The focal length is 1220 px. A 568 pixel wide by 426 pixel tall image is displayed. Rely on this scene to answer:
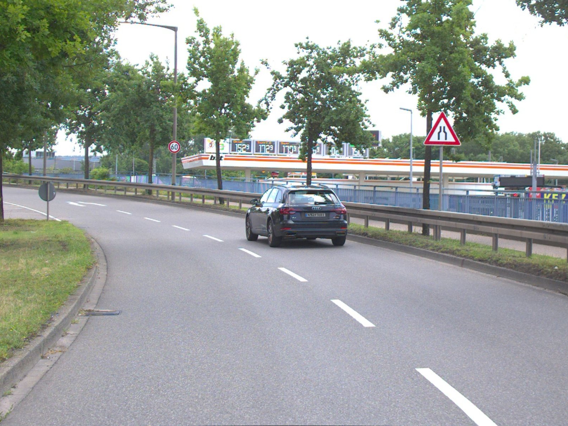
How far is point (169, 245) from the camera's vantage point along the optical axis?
27529 millimetres

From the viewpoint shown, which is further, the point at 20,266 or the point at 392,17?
the point at 392,17

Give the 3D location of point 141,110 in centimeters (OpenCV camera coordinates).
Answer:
(-873, -623, 7458)

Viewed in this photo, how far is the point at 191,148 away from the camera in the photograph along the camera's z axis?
2324 inches

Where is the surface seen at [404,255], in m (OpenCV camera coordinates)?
(2.36, 0.83, 23.85)

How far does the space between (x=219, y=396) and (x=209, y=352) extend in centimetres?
220

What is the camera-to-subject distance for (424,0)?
93.3 feet

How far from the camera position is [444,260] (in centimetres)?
2272

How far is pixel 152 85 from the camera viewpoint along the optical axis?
6304 centimetres

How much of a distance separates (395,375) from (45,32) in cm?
852

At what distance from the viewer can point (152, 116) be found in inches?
2529

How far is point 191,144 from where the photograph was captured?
193ft

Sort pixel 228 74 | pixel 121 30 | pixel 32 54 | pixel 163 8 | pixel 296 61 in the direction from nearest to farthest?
pixel 32 54 < pixel 121 30 < pixel 163 8 < pixel 296 61 < pixel 228 74

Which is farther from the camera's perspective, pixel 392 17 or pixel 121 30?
pixel 392 17

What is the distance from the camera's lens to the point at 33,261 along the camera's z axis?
20.6m

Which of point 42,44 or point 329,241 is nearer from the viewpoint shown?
point 42,44

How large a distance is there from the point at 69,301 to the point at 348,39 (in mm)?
28191

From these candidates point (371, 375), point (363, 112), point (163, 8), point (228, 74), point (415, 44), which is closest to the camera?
point (371, 375)

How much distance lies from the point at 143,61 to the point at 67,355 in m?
53.9

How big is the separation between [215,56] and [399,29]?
23.3 m

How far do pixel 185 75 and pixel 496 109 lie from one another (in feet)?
119

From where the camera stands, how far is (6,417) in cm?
786

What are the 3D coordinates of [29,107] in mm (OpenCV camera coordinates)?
(-5414, -2241, 25909)
